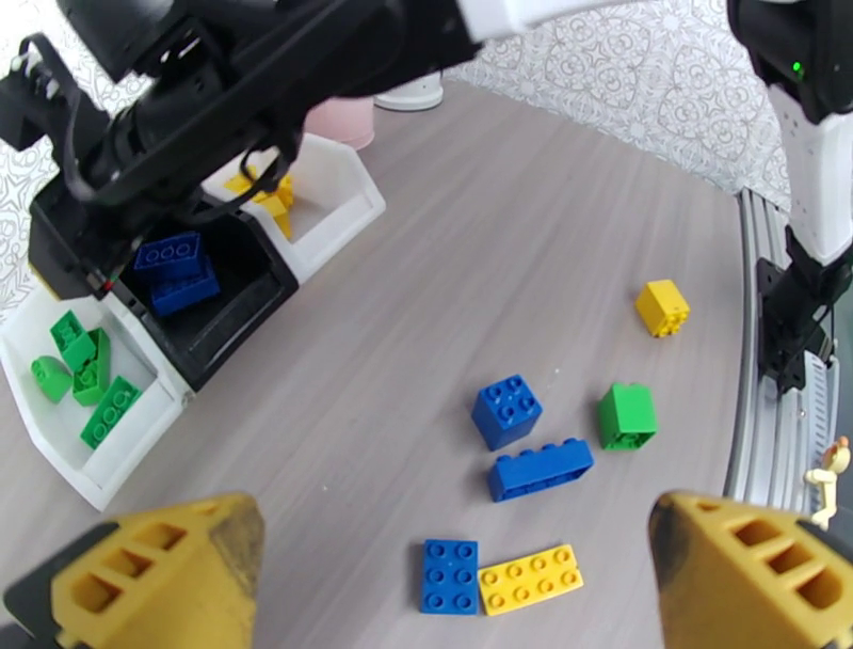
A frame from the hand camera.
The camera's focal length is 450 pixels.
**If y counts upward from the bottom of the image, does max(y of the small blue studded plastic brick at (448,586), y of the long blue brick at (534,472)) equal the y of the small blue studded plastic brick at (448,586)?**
no

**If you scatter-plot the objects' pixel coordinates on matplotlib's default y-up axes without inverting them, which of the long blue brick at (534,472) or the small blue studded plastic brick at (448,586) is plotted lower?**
the long blue brick

